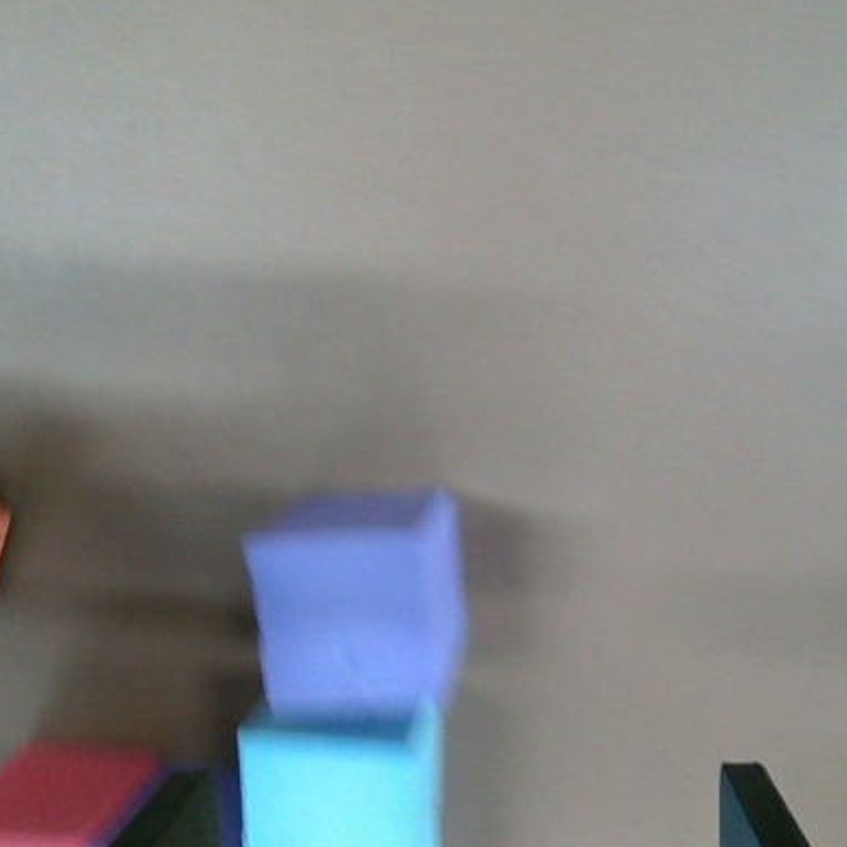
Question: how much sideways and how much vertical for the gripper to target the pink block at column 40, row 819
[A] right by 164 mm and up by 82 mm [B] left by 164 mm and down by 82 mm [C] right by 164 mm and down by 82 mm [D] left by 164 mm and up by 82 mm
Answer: B

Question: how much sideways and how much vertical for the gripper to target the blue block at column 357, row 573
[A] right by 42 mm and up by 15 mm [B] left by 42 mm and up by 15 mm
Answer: B

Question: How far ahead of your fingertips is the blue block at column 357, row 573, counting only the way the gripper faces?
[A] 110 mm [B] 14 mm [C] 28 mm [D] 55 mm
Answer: A

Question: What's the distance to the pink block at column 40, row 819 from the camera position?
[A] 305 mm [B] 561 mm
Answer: A

